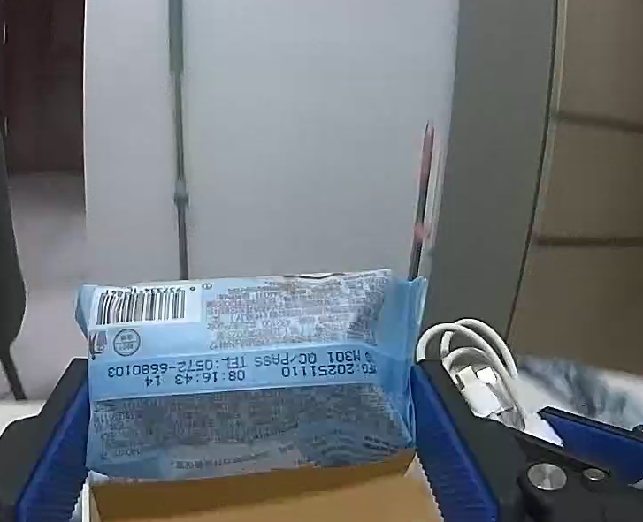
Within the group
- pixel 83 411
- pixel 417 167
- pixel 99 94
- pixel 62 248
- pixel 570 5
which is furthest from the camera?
pixel 62 248

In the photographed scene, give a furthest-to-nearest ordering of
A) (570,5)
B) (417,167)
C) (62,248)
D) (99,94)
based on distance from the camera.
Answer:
(62,248) > (417,167) > (99,94) > (570,5)

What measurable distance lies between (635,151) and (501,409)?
1.04m

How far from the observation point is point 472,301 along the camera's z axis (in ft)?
4.29

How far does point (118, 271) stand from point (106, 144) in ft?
1.13

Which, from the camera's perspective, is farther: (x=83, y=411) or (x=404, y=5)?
(x=404, y=5)

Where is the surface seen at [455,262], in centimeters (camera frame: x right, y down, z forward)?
(35.7, 0.7, 141.3)

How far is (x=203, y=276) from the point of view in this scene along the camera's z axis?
1.43m

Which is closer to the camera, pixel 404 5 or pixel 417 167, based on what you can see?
pixel 404 5

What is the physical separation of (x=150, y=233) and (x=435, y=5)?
95.9 cm

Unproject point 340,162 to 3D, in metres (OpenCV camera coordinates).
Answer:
(0.052, -0.254, 1.401)

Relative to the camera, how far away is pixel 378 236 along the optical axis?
1505mm

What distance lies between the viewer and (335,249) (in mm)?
1490

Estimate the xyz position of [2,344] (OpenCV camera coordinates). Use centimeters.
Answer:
(-68.3, 19.2, 102.4)

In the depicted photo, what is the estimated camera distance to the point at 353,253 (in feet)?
4.95

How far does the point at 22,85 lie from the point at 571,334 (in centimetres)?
377.7

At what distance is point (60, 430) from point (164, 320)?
3.2cm

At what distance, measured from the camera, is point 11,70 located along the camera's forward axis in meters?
3.29

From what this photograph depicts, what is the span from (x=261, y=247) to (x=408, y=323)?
1334 mm

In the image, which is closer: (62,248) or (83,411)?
(83,411)

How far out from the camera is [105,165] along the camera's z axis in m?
1.26

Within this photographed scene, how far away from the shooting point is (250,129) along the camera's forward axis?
4.321ft

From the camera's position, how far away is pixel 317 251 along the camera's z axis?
1.48 meters
